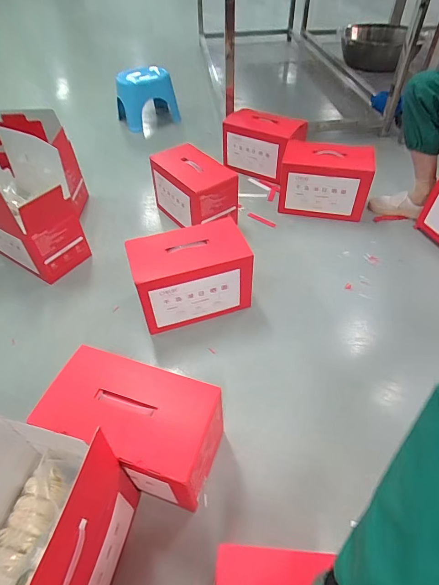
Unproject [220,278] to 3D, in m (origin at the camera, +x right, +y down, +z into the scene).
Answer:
(0.002, -0.037, 0.927)

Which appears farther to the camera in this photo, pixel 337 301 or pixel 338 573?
pixel 337 301

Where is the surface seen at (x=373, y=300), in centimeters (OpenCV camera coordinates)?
(47.5, 2.3, 110.0)

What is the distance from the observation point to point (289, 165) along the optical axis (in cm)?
128.7

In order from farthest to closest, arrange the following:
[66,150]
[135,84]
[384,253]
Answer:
1. [135,84]
2. [66,150]
3. [384,253]

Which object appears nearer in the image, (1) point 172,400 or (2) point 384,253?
(1) point 172,400

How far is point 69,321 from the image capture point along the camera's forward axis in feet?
3.537

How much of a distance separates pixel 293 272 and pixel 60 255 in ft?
2.493

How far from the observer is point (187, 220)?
4.268 feet

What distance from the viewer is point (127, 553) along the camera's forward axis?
0.647 metres

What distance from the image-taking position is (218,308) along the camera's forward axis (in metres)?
1.019

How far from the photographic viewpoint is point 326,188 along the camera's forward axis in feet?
4.345

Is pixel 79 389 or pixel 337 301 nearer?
pixel 79 389

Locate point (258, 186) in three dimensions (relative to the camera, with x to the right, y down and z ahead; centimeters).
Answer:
(17.5, -47.3, 159.5)

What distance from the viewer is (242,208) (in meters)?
1.449

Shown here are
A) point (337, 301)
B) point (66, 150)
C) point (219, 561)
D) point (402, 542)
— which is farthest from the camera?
point (66, 150)

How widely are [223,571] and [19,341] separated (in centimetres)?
83.0

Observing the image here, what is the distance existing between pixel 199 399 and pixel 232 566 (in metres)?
0.246

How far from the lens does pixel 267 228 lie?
136.0 cm

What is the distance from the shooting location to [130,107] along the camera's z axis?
6.973 ft

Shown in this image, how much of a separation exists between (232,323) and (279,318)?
0.144 meters

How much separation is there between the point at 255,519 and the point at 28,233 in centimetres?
93.2

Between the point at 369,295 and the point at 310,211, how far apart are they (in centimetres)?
44.9
